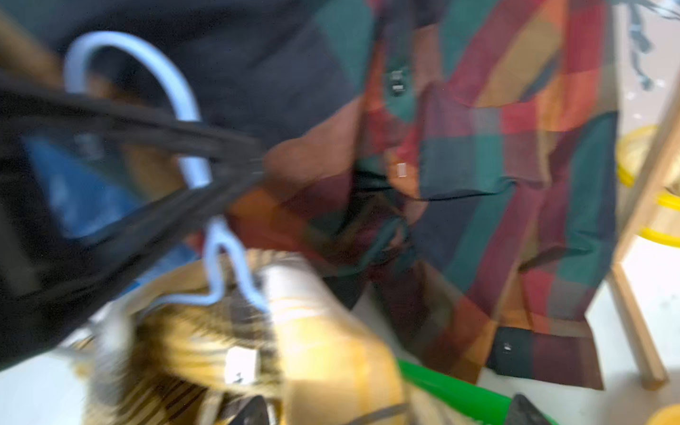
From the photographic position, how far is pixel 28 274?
0.288 ft

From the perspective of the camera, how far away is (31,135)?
3.43 inches

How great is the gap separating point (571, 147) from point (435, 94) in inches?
6.15

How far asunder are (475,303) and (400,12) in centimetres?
24.8

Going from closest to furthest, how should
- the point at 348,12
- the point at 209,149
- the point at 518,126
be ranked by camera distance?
1. the point at 209,149
2. the point at 348,12
3. the point at 518,126

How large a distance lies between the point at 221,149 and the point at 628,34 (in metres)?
0.590

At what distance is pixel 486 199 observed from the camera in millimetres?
311

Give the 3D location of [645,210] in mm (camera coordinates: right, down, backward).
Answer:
(298, -2, -272)

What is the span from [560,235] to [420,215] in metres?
0.162

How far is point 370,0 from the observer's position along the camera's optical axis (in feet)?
0.702

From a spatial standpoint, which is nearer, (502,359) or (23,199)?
(23,199)

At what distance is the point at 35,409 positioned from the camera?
1.508 feet

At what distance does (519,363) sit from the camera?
1.004ft

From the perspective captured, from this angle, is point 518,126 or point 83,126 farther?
point 518,126

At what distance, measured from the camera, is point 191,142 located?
0.373ft

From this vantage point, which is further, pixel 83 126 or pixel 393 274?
pixel 393 274

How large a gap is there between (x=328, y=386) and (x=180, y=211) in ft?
0.243

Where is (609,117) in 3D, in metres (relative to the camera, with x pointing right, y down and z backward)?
(0.272, -0.090, -0.291)

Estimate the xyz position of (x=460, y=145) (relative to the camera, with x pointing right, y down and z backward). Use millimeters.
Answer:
(117, -60, -298)

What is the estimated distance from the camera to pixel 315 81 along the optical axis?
8.94 inches

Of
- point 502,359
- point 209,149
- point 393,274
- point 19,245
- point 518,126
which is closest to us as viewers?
point 19,245

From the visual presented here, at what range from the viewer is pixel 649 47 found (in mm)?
416

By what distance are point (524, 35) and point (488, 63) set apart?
0.036m
